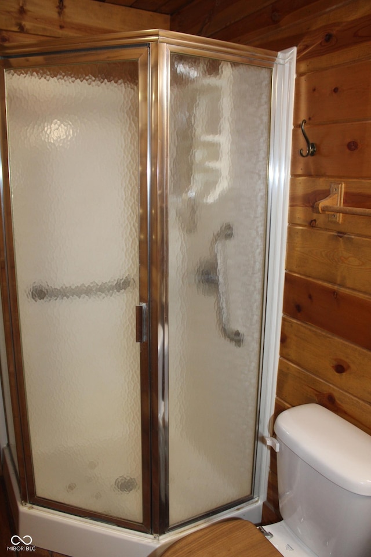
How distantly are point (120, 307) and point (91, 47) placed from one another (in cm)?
79

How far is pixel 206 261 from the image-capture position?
146 centimetres

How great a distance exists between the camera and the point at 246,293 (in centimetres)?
158

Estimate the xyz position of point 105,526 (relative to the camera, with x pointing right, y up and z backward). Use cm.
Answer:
(-30, -92, -162)

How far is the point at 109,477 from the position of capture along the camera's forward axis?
5.29 ft

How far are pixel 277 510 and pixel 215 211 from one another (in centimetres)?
120

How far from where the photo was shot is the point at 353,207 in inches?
49.9

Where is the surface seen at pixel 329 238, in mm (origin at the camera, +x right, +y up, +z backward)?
(455, 126, -1384)

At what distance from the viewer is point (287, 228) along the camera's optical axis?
1547mm

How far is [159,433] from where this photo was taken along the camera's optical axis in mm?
1479

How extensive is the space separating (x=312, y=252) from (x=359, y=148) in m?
0.37

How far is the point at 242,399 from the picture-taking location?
1660 millimetres

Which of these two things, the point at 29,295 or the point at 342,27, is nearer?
the point at 342,27

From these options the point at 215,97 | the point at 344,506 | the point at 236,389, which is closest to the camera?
the point at 344,506

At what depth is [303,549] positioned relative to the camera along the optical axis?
1.32 metres

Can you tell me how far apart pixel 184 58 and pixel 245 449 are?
141 centimetres

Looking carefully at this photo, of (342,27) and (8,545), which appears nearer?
(342,27)

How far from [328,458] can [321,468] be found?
0.12 ft

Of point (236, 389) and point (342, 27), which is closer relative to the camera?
point (342, 27)

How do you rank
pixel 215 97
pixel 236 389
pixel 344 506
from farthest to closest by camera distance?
1. pixel 236 389
2. pixel 215 97
3. pixel 344 506

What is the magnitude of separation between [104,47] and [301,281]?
96 centimetres

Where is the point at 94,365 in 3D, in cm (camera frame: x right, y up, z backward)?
(-32, -31, -155)

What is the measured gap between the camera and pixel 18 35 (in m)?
1.73
